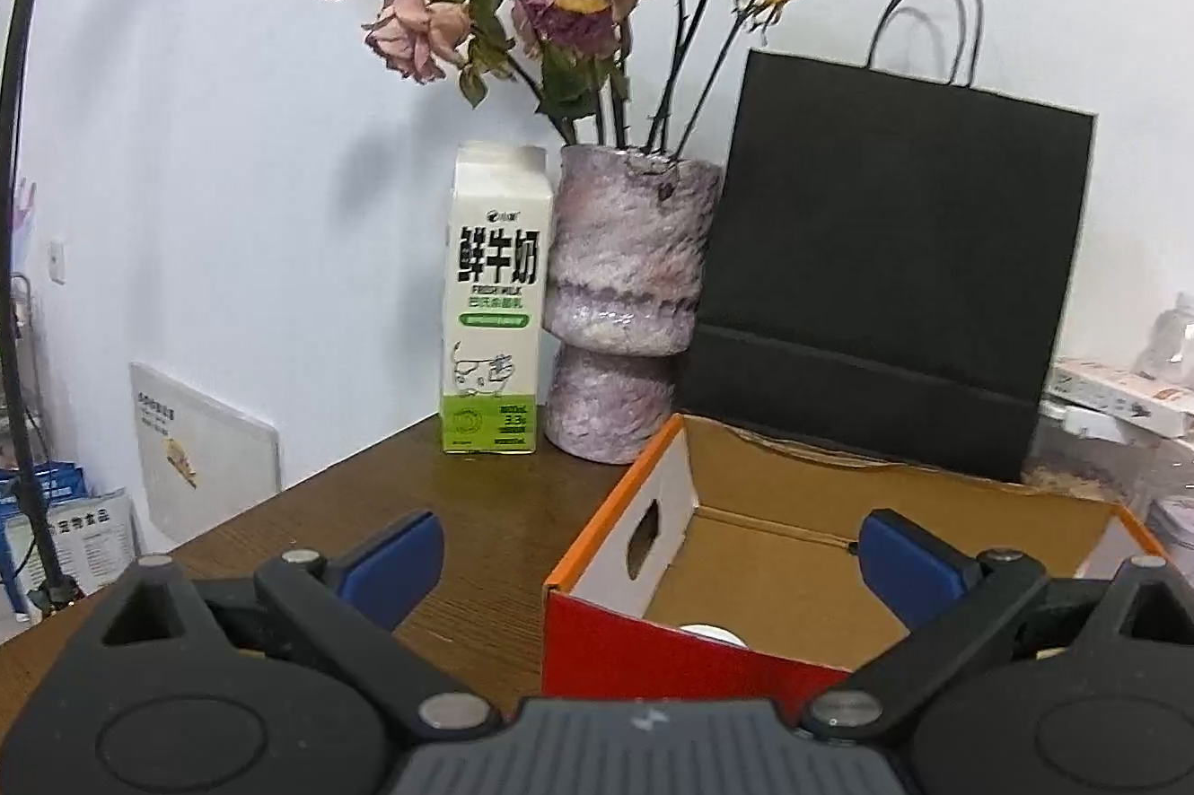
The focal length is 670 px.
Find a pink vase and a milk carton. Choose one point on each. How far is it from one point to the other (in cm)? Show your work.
Pink vase: pixel (633, 215), depth ≈ 46.0 cm
Milk carton: pixel (498, 240), depth ≈ 46.2 cm
Difference across the image ≈ 9.7 cm
Depth difference = 46.2 - 46.0 = 0.2 cm
Straight-line distance = sqrt(difference across the image^2 + depth difference^2) = sqrt(9.7^2 + 0.2^2) = 9.7 cm
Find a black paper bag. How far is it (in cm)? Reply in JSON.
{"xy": [897, 228], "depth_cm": 42.0}
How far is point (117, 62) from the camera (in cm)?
79.9
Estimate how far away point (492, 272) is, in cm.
46.6
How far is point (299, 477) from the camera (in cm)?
80.0
